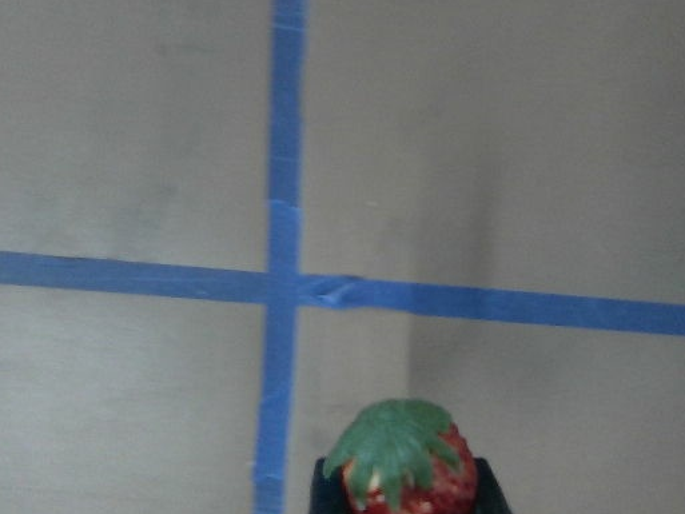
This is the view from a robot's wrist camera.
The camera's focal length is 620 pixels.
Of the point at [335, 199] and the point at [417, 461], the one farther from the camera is the point at [335, 199].
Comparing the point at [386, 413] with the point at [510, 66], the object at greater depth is the point at [510, 66].
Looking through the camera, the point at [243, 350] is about 19.3 centimetres away.
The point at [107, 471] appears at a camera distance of 19.8 centimetres.
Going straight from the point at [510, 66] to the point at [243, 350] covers 11.7 centimetres.
